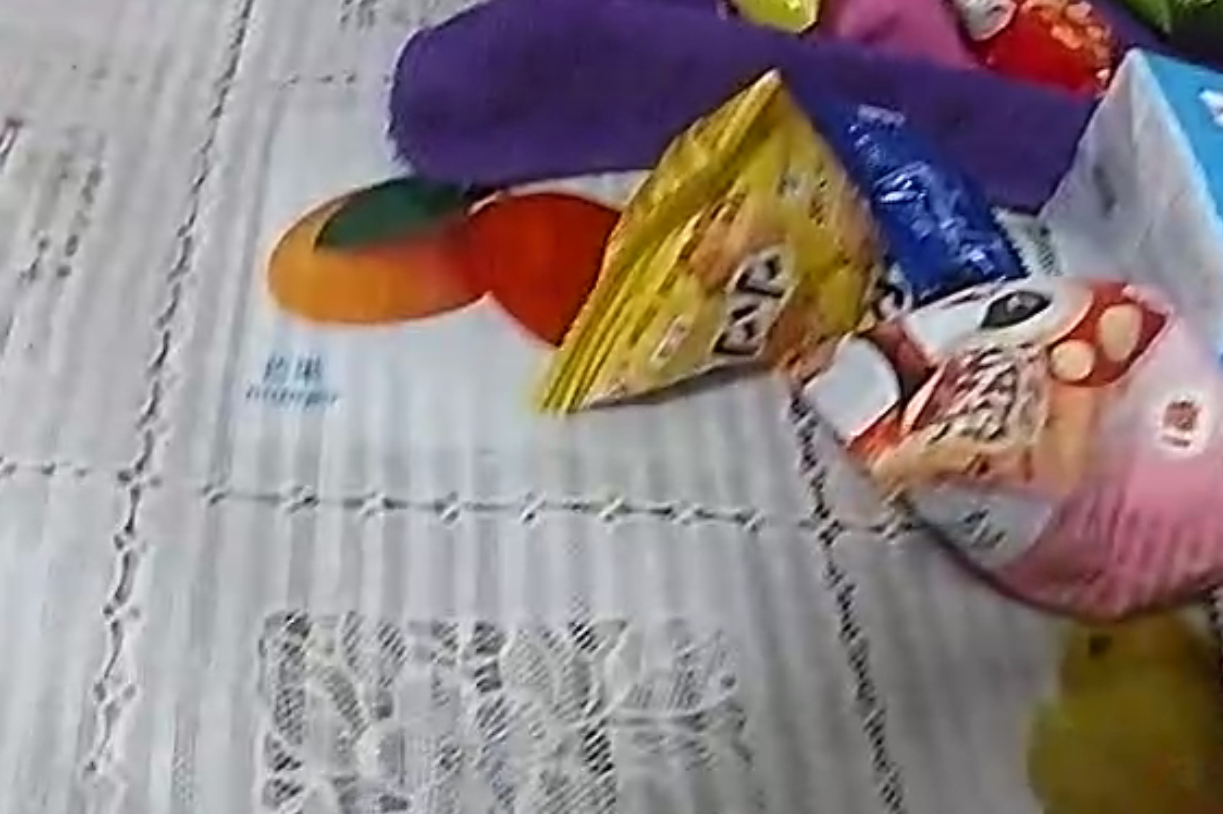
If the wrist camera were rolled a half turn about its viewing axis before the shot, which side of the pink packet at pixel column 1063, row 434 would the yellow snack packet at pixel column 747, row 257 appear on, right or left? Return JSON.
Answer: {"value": "right"}
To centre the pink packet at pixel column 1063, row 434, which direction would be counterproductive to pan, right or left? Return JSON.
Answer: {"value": "left"}
